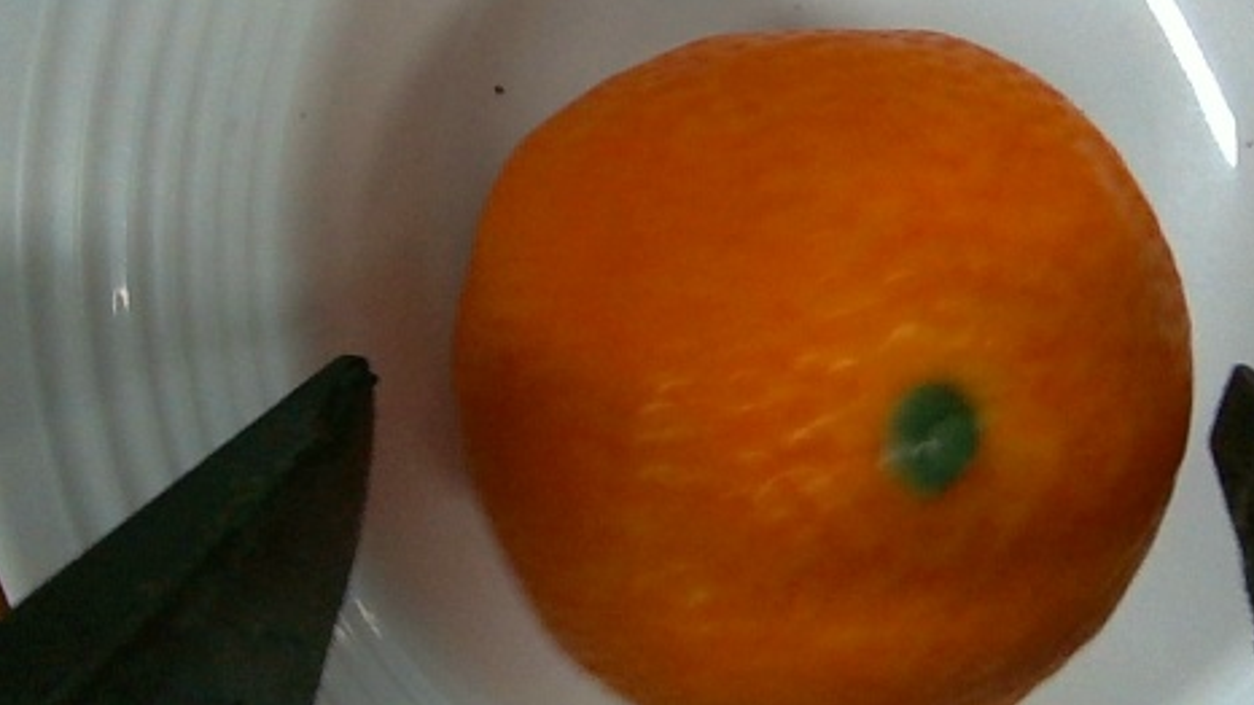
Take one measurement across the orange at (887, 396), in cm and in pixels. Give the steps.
True size: about 6.5 cm
Edges: (458, 396), (1188, 396)
Size in pixels = 1188 - 458 = 730 px
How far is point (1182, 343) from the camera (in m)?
0.095
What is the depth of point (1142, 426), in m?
0.088
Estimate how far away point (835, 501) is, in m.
0.080
